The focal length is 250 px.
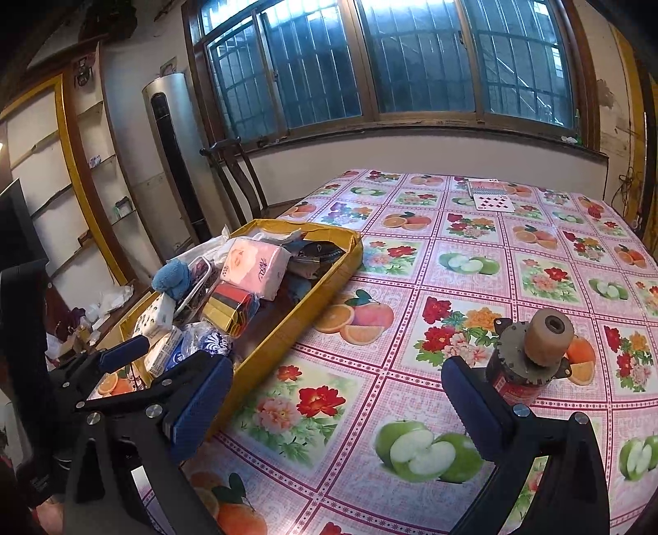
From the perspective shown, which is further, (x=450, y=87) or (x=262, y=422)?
(x=450, y=87)

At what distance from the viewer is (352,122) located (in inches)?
52.21

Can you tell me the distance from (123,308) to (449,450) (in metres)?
1.869

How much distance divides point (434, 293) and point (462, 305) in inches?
1.49

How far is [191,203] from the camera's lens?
1621 millimetres

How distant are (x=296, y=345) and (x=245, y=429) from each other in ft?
0.342

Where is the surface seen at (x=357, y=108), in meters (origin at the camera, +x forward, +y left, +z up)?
(1.338, -0.142, 1.120)

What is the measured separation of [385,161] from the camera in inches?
50.56

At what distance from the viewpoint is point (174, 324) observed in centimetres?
25.7

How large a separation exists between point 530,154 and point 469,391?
1.400m

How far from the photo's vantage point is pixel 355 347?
0.803ft

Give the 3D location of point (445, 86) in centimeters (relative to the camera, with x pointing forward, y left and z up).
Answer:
(102.6, -63.1, 112.9)

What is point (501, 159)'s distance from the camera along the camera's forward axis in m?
0.971

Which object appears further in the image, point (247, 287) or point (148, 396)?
point (247, 287)

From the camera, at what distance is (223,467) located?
0.156 metres

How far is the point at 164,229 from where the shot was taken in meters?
1.741

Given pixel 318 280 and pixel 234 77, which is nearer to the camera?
pixel 318 280

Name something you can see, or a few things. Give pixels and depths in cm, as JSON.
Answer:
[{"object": "glossy vinyl tablecloth", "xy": [473, 264], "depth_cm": 30.7}]
